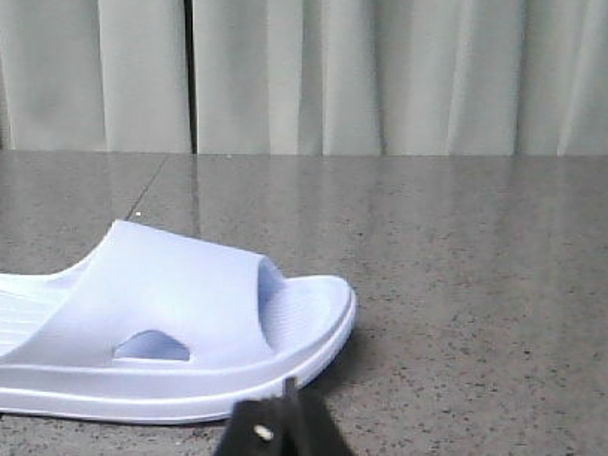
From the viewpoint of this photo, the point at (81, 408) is 0.295 m away.
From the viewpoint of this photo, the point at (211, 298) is 0.315 m away.
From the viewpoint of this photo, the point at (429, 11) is 0.702 m away.
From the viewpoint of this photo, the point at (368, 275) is 0.452 m away.
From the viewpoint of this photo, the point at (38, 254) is 0.479 m away.
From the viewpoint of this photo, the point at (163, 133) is 0.747 m away.
